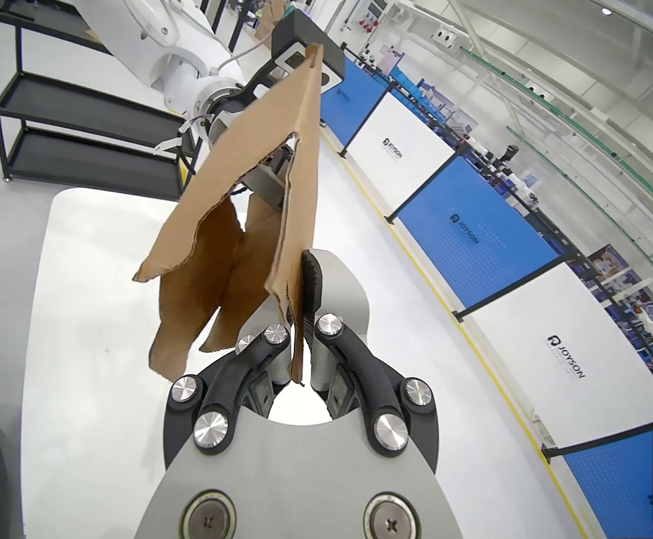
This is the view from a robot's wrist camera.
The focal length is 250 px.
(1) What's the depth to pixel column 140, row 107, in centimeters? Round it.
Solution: 131 centimeters
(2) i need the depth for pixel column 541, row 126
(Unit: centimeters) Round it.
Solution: 388 centimeters
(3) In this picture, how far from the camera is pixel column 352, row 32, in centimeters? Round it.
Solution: 342 centimeters
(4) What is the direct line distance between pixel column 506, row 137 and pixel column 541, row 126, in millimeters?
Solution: 605 millimeters
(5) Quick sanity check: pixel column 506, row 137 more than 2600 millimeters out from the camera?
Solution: yes
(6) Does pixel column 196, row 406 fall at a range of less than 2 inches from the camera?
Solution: no
